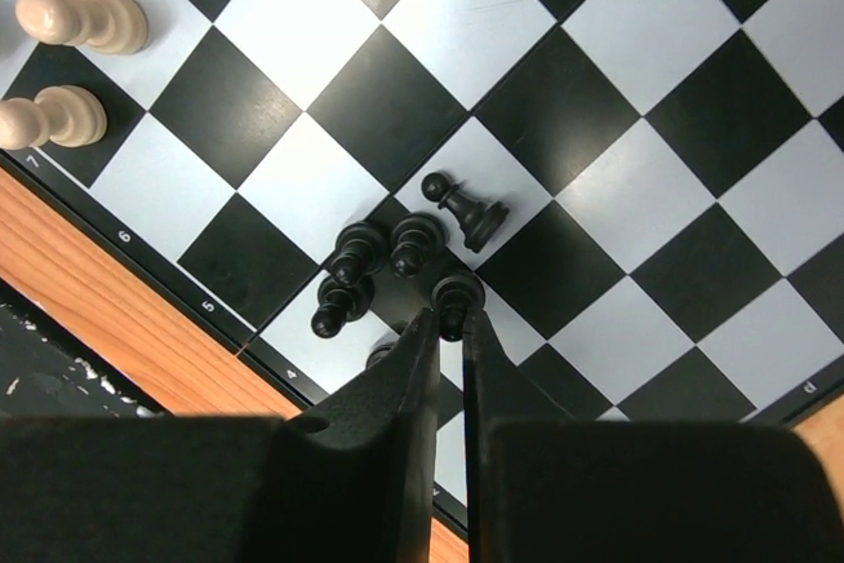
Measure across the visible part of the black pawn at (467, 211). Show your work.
True size ≈ 2.4 cm
Edge pixels: (424, 177), (494, 233)
Size in pixels = √((494 - 424)² + (233 - 177)²) = 90 px
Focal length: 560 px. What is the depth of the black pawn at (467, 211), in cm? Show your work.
Distance from the camera = focal length · true size / size in pixels = 560 · 2.4 / 90 = 14.9 cm
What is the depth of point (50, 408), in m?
0.208
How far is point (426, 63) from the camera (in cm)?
14.4
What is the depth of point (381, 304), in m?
0.168
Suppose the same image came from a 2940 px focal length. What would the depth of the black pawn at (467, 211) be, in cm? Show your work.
Distance from the camera = focal length · true size / size in pixels = 2940 · 2.4 / 90 = 78.4 cm
